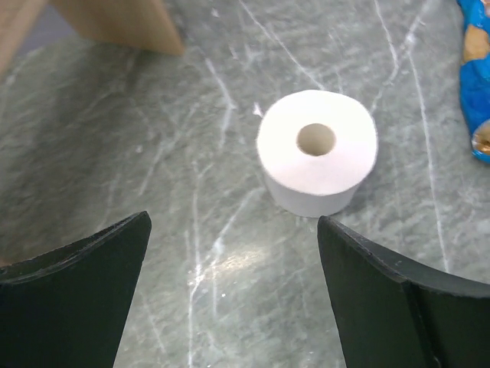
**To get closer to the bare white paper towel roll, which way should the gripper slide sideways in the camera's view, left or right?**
Right

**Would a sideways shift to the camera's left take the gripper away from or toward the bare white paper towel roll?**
Away from

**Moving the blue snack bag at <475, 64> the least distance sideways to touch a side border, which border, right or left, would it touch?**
Right

